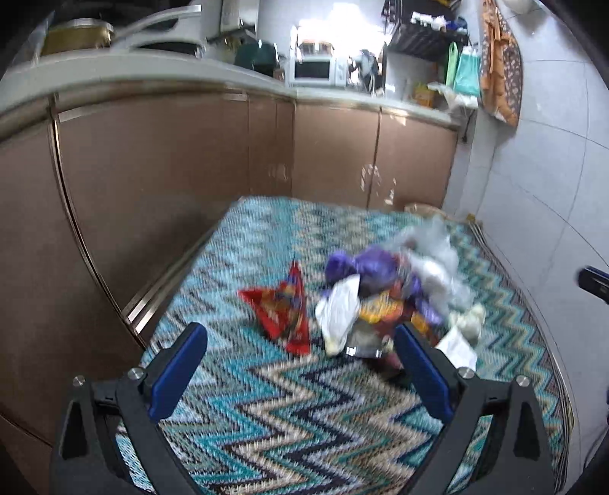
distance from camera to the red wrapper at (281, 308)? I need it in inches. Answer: Roughly 9.3 inches
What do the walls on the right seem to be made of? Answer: They seem to be made of pale tiles.
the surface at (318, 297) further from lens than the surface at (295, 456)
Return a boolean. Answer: True
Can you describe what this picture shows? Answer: A gripper with blue pads reaches towards a pile of crumpled wrappers and bags on a patterned mat, with brown cabinets and a counter behind.
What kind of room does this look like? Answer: It looks like a kitchen, with cabinets, a counter and a pan.
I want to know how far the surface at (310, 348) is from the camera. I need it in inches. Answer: Roughly 9.3 inches
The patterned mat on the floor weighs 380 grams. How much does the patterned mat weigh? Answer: 380 grams
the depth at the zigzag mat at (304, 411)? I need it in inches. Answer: Roughly 7.0 inches
